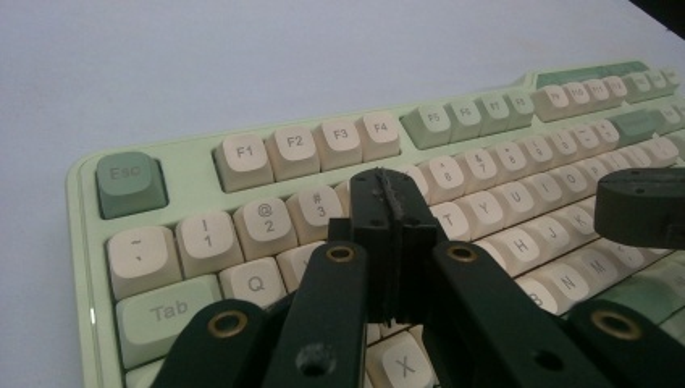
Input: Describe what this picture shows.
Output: A black robotic gripper is held over a pale green device with cream and green labelled buttons, resting on a plain light surface.
Input: How far into the scene is the keyboard at x=283, y=154, counting from the camera in centimetres?
Output: 12.7
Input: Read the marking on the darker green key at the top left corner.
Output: Esc
